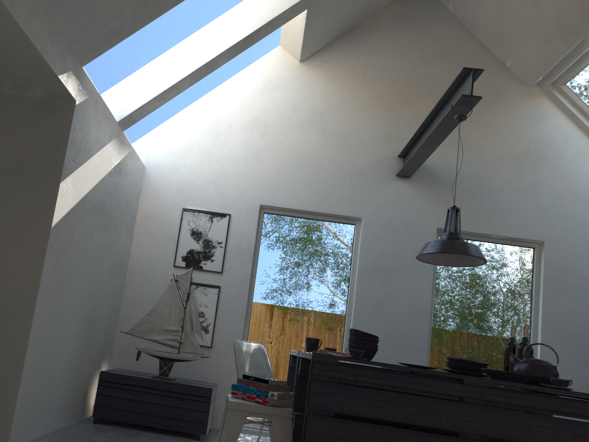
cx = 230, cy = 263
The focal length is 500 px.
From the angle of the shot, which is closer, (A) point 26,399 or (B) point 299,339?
(A) point 26,399

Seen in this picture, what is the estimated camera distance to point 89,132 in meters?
3.44

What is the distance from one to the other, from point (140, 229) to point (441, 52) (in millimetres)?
3479

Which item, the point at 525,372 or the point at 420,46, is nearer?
the point at 525,372

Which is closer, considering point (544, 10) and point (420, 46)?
point (544, 10)

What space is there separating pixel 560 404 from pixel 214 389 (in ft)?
8.37

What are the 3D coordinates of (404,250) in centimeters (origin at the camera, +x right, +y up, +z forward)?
(161, 13, 471)

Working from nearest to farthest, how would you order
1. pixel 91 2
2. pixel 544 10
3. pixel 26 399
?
pixel 91 2 → pixel 26 399 → pixel 544 10

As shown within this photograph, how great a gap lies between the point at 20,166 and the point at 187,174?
2037 millimetres

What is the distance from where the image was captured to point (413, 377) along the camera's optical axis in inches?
90.8

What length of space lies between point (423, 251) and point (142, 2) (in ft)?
7.59

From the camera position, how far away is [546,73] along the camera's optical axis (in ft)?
15.4

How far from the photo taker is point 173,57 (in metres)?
4.05

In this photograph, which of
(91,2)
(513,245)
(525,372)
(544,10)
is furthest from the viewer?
(513,245)

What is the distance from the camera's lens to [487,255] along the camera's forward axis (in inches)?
187

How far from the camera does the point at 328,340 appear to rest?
4.70 m

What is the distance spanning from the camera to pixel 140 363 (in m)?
4.66

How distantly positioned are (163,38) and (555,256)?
10.3m

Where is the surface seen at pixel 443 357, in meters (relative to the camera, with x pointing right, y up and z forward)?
(1.92, -0.85, 4.61)

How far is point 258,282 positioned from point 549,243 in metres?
2.71

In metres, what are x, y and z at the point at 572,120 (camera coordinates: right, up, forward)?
(3.28, 1.38, 4.83)

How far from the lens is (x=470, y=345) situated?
461cm

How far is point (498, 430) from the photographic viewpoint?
2229 mm
